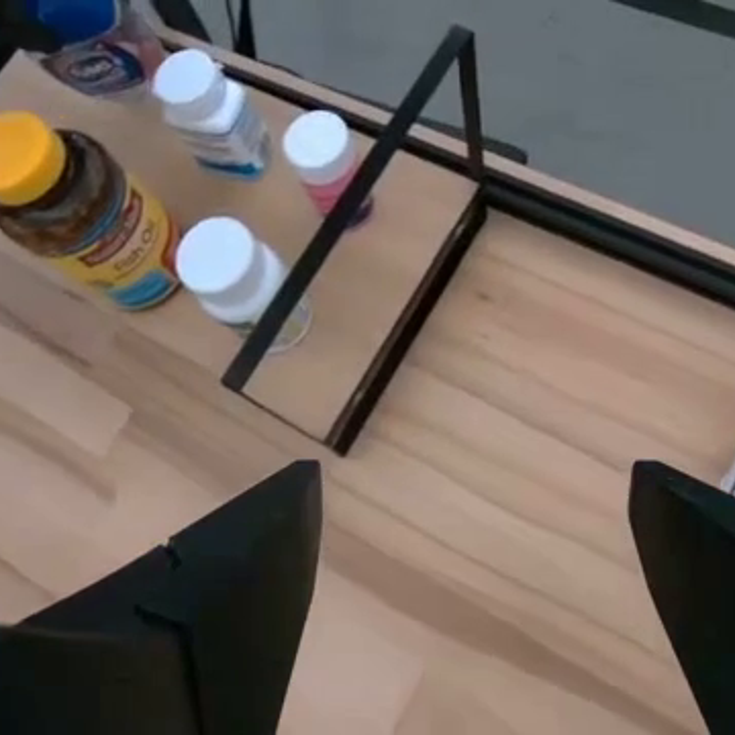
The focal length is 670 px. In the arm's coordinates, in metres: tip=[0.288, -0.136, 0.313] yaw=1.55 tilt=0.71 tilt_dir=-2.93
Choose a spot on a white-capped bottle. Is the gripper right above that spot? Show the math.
White-capped bottle: at (229, 266)
Going straight down, the gripper lands at: (536, 566)
Offset right in the image: about -0.146 m
Offset up in the image: about 0.143 m
Image right, in the arm's axes = (cos(yaw), sin(yaw)) = (cos(1.55), sin(1.55)) = (0.021, 1.000)
Image up, in the arm's axes = (-sin(yaw), cos(yaw)) = (-1.000, 0.021)
Move = offset right * image right + offset up * image up = -0.146 * (0.021, 1.000) + 0.143 * (-1.000, 0.021) = (-0.146, -0.143) m
Target = tip + move = (0.288, -0.136) + (-0.146, -0.143) = (0.142, -0.279) m
Distance to move = sqrt((-0.146)^2 + (-0.143)^2) = 0.204 m
Lined up (within 0.02 m)? 0.204 >= 0.02, so no
